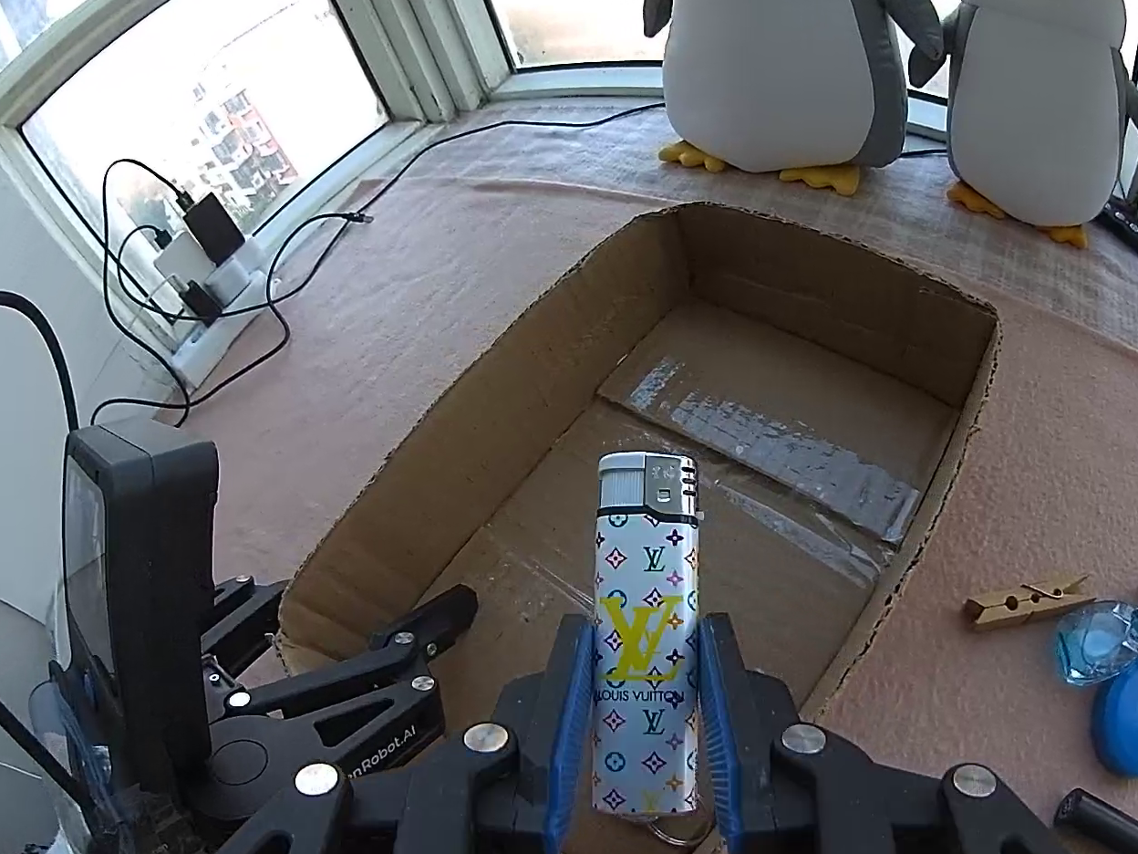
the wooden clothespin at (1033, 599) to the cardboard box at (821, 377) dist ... 5.3 inches
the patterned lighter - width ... 0.8 inches
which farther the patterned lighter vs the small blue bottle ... the small blue bottle
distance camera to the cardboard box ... 9.6 inches
